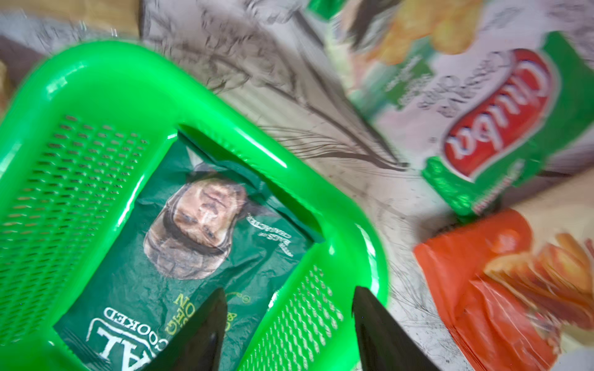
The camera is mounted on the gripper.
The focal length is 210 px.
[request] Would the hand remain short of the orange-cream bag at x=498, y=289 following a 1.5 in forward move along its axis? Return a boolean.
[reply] true
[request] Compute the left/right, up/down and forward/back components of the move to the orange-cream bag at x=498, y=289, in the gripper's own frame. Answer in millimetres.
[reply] 217 mm to the right / 106 mm down / 89 mm forward
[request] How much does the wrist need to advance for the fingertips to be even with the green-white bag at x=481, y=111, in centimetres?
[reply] about 14.6 cm
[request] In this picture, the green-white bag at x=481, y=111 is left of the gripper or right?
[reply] right
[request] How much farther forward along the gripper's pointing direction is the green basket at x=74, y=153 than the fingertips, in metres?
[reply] about 0.086 m
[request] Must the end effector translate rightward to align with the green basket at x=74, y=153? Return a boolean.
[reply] false
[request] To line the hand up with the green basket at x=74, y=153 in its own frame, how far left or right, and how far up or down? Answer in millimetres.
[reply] 166 mm to the left / 35 mm up
